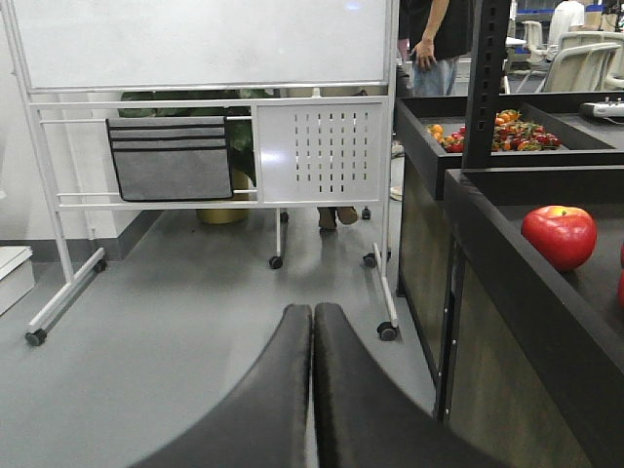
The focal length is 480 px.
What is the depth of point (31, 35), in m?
1.54
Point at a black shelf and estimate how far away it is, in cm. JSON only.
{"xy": [507, 257], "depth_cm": 65.7}
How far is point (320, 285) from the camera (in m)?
1.98
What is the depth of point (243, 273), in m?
2.10
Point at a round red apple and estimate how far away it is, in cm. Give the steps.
Pixel: (558, 237)
Opposite edges: (539, 208), (588, 257)
Size in the image = √((588 − 539)² + (257 − 208)²) = 69 px
Real size ≈ 9.2 cm
Distance = focal length × real size / size in the image = 480 × 9.2 / 69 = 64.0 cm
